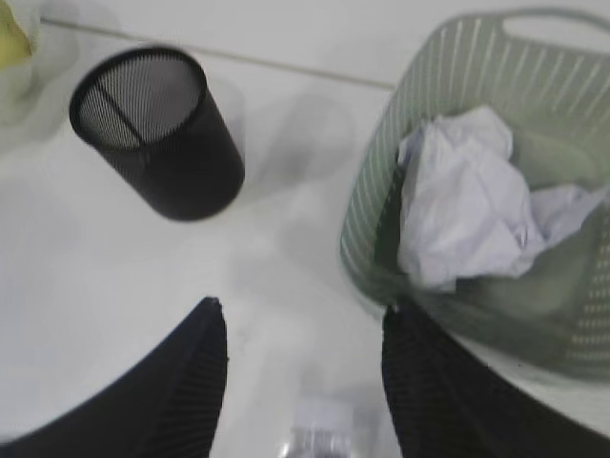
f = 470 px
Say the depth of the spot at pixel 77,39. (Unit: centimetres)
45.7cm.
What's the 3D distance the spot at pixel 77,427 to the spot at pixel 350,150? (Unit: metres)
Roughly 0.308m in a straight line.
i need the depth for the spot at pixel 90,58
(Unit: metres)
Its depth is about 0.442m.
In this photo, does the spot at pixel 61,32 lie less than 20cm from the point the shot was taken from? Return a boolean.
false
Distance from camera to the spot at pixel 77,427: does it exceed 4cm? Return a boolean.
true
